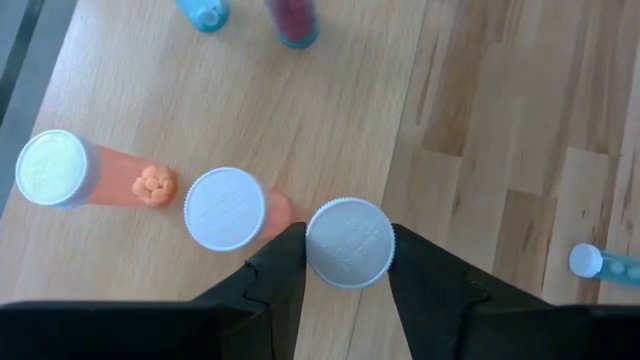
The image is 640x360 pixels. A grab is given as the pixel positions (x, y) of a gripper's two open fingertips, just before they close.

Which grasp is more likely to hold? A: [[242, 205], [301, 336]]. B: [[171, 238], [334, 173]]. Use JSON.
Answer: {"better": "B", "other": "finger_hits_object"}

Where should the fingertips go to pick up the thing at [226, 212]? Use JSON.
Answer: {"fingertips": [[246, 271], [260, 153]]}

